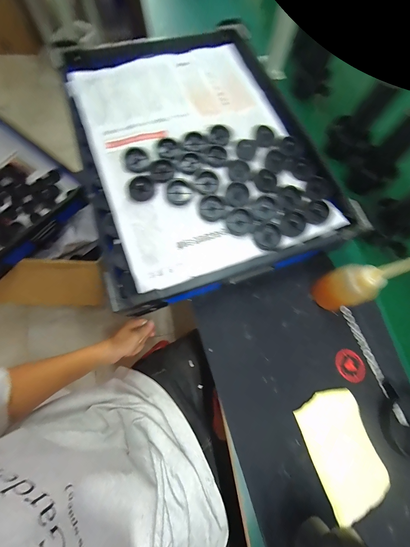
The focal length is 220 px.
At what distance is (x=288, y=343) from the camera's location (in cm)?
40.5

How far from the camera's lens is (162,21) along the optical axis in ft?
2.85

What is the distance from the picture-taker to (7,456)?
22.6cm

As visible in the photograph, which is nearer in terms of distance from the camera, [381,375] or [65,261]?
[381,375]

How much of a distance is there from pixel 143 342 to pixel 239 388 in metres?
0.23

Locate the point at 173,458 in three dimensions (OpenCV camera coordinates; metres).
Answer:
(-0.061, 0.354, 0.430)

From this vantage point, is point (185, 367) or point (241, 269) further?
point (185, 367)

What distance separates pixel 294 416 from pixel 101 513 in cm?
28.5

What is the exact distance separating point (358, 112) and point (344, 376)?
0.55m

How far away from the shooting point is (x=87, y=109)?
0.47m

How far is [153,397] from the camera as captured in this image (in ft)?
1.62

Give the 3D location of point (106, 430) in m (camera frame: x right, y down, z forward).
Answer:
(-0.171, 0.272, 0.387)

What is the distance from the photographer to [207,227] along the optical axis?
396 millimetres

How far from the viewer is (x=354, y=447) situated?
35.2cm

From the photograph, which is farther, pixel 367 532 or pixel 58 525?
pixel 367 532

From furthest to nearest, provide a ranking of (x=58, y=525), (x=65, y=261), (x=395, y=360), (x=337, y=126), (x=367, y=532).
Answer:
(x=65, y=261) → (x=337, y=126) → (x=395, y=360) → (x=367, y=532) → (x=58, y=525)

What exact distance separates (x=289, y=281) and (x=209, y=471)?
1.386 feet

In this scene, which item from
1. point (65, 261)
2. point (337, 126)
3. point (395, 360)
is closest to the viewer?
point (395, 360)

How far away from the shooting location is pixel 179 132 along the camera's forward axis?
0.47 metres

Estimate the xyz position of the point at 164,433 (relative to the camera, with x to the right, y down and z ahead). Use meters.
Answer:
(-0.081, 0.323, 0.452)

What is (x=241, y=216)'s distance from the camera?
15.78 inches

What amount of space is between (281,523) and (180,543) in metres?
0.21

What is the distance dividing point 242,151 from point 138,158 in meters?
0.21
